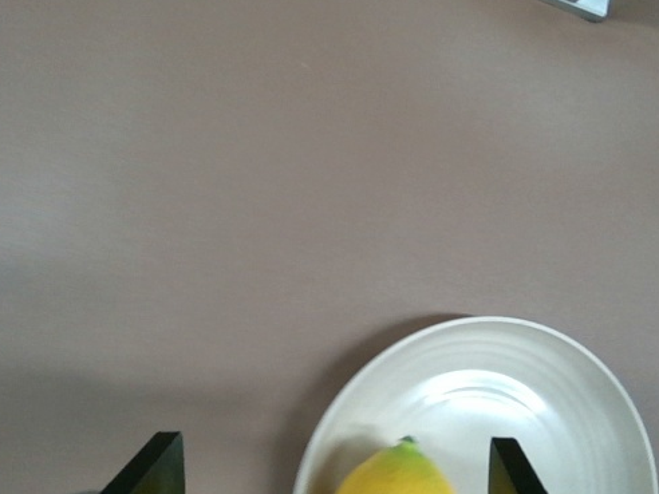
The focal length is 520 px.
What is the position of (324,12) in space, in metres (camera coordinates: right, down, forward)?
(-0.002, -0.130, 0.293)

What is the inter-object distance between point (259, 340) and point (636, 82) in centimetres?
28.3

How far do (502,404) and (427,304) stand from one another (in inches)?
2.74

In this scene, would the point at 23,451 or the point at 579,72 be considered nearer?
the point at 23,451

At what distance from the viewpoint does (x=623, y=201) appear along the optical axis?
0.309 m

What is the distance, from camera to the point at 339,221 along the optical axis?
0.282 m

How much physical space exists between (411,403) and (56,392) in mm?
174

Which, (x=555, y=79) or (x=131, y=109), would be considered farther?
(x=555, y=79)

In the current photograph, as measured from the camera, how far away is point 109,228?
26.4 cm

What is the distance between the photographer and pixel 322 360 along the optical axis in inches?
10.74

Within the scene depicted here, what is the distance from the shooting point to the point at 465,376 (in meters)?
0.275

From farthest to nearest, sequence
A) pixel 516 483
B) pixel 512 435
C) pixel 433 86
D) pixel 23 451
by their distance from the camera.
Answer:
pixel 433 86
pixel 512 435
pixel 23 451
pixel 516 483

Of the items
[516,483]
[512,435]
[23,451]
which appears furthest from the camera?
[512,435]

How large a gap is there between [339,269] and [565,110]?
172 mm

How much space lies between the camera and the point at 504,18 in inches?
12.17

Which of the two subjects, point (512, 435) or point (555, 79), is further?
point (555, 79)

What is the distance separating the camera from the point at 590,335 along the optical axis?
11.64 inches

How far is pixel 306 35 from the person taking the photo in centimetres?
29.0

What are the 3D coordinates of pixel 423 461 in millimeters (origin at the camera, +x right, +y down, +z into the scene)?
(44, 99, 233)

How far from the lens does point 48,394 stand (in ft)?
0.829

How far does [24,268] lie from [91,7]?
0.135 m

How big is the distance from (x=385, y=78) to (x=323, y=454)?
204mm

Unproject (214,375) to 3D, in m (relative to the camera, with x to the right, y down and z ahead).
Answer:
(-0.057, 0.065, 0.264)
